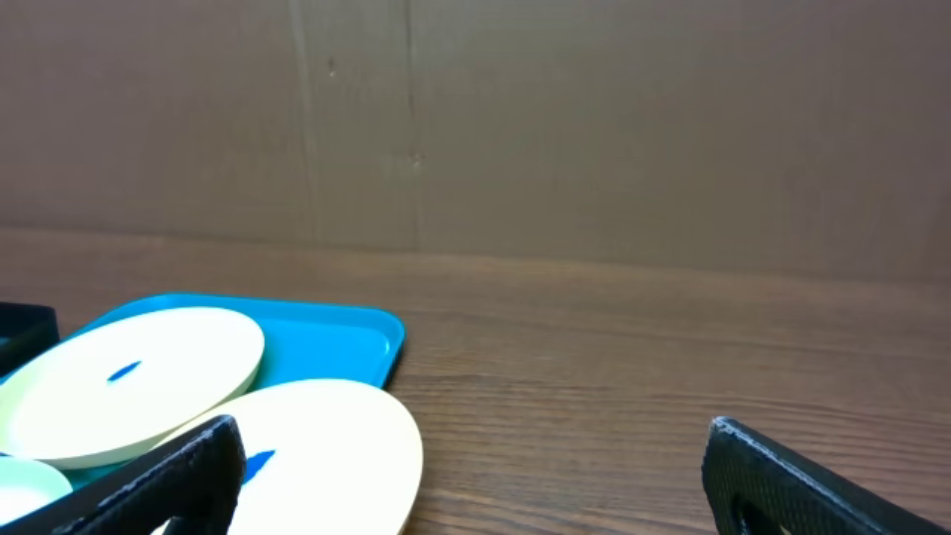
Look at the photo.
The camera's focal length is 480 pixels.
Should the back plate at <134, 378> go left or right, in this view, to end up in line with the gripper?
right
In the picture, would the overhanging plate at <321, 445> be moved right or left to get to the back plate at <134, 378>?
left
